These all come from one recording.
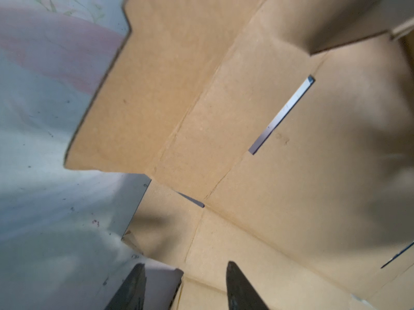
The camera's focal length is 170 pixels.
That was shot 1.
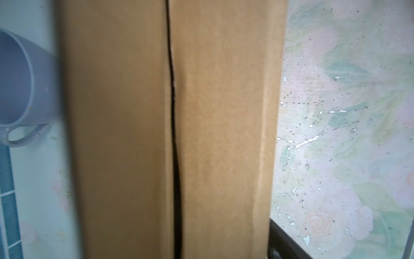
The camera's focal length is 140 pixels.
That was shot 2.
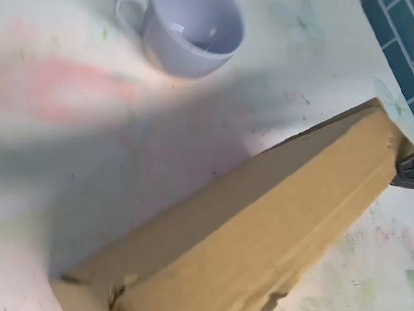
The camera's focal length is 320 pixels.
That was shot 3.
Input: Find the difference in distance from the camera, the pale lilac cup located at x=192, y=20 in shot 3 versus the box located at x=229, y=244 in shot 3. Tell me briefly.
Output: Around 0.244 m, I think.
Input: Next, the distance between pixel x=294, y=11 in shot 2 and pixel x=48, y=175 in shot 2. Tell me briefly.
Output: About 0.499 m, straight-line.
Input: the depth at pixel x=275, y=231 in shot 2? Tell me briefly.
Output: Approximately 0.072 m.
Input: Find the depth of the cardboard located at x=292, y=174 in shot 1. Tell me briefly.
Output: Roughly 0.140 m.
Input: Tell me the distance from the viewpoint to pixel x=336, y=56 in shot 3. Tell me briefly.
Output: 0.630 m.
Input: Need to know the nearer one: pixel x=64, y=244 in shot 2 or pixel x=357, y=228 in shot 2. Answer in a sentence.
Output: It's pixel x=357, y=228 in shot 2.
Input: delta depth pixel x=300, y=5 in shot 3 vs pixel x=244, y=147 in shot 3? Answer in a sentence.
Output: My estimate is 0.189 m.
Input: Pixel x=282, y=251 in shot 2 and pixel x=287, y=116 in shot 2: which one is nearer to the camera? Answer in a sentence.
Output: Pixel x=282, y=251 in shot 2 is in front.
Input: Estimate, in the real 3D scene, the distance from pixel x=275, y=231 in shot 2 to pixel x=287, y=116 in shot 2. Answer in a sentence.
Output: I get 0.173 m.
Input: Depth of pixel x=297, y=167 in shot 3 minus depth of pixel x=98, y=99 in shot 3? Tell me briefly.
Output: About -0.114 m.
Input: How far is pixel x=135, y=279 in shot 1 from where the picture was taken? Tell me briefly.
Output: Somewhere near 0.073 m.
